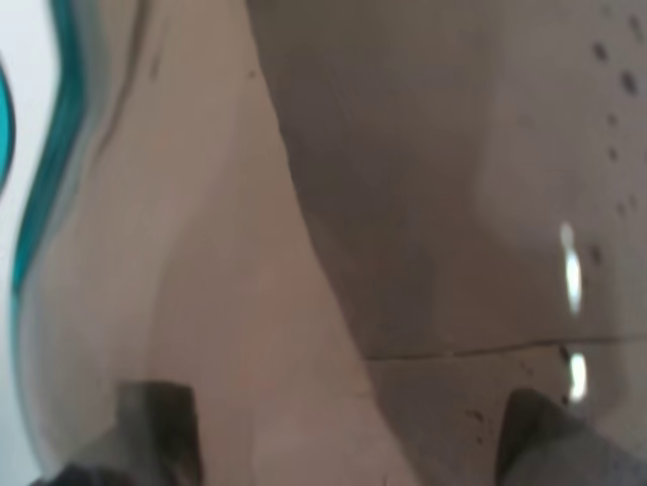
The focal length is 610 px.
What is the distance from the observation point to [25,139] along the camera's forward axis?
24.1cm

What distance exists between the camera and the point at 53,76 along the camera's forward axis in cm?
24.6

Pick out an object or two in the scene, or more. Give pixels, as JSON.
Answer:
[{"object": "cup", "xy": [40, 203]}, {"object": "bottle", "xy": [334, 223]}]

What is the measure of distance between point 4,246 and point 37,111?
0.055 metres

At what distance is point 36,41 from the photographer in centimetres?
24.3

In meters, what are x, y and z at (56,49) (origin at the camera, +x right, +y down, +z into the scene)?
(-0.107, -0.078, 0.247)

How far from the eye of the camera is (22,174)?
9.55 inches

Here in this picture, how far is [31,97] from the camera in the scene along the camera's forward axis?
0.794 feet

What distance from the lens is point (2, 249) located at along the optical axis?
246mm

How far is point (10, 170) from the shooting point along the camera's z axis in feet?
0.794

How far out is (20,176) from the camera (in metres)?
0.242

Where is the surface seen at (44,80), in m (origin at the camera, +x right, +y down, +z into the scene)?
(-0.111, -0.064, 0.245)
